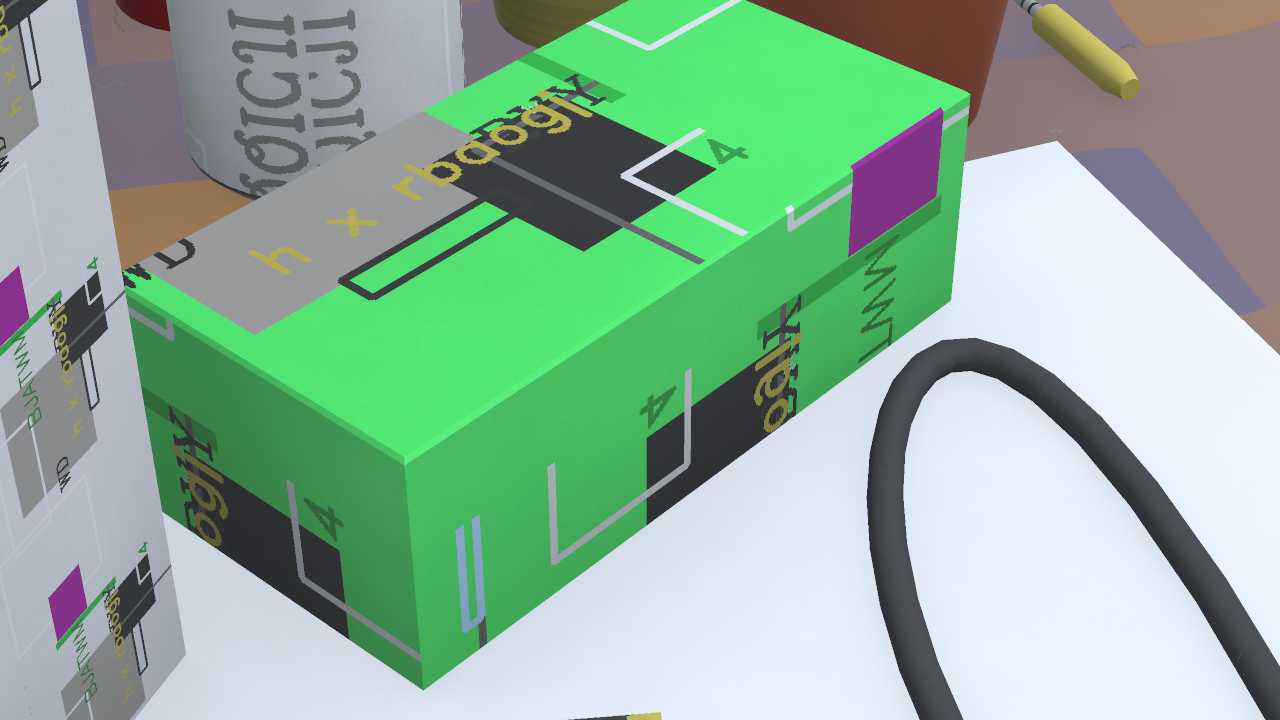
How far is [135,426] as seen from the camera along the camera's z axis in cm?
37.5

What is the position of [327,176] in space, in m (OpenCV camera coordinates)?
(-0.059, -0.035, 0.439)

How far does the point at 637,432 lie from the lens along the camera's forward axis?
1.380ft

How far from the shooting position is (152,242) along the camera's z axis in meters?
0.519

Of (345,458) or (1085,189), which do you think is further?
(1085,189)

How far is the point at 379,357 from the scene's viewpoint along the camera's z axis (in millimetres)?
393

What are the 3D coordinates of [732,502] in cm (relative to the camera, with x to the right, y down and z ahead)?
(1.8, 2.7, 44.3)

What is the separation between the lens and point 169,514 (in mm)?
439

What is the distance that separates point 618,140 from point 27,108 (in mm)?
147

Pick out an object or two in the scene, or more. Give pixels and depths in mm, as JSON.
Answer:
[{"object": "box", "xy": [541, 314], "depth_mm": 403}]

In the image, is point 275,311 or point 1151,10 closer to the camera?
point 275,311

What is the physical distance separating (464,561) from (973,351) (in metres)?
0.128

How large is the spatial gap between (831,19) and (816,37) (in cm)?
4.4

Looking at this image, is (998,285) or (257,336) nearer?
(257,336)

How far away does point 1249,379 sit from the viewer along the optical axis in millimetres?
473

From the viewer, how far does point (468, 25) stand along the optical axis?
0.598 metres

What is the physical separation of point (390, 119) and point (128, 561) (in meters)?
0.162

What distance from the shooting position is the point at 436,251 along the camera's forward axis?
1.373 feet
